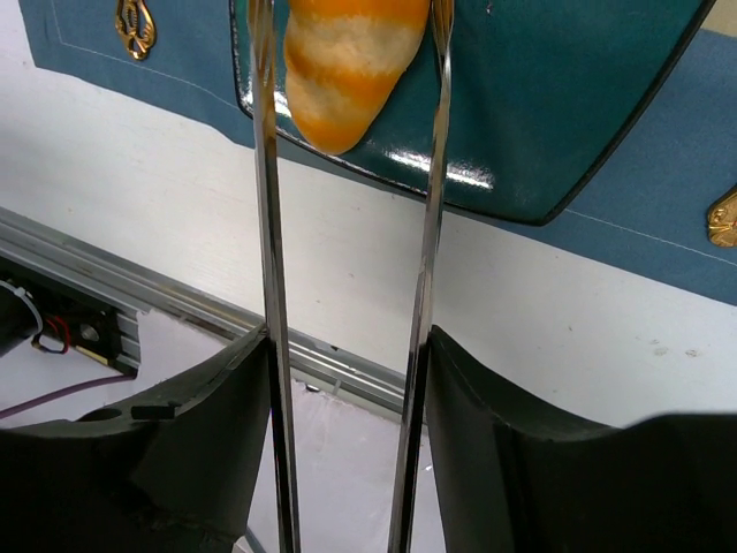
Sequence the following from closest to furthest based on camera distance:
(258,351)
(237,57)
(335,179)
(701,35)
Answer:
(258,351) → (701,35) → (237,57) → (335,179)

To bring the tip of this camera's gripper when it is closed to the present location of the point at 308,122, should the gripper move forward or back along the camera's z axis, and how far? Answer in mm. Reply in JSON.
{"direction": "forward", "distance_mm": 54}

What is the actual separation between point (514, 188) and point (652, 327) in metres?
0.121

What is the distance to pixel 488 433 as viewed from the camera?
0.228 ft

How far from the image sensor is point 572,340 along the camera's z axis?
0.272m

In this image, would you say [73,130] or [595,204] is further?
[73,130]

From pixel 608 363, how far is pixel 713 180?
12.0cm

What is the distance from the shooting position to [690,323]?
0.242 metres

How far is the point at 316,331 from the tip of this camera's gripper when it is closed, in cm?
19.5

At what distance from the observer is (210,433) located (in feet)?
0.289

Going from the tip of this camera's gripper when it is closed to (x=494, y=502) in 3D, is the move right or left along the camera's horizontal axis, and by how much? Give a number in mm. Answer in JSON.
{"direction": "right", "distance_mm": 25}

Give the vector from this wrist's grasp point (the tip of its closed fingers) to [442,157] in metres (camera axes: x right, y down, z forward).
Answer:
(0.042, -0.078, 0.068)

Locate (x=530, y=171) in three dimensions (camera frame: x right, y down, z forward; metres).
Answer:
(0.074, -0.052, 0.206)

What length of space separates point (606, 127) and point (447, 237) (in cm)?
9.9

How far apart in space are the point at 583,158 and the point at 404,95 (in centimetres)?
8.5

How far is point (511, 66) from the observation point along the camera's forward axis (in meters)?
0.191

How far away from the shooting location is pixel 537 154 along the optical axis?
7.96 inches

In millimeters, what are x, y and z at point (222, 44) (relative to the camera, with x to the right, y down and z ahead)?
(-77, -126, 235)

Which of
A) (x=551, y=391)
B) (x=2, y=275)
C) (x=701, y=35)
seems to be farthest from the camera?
(x=2, y=275)

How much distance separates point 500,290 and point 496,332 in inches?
1.27

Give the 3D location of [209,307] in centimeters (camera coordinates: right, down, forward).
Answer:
(-13.0, 1.9, 36.6)

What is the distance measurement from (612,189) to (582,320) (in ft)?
0.270

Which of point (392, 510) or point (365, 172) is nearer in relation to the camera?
point (365, 172)

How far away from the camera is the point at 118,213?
1.106ft

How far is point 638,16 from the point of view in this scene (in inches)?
6.50

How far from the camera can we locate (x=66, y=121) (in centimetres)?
30.3

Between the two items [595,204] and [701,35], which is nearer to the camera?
[701,35]
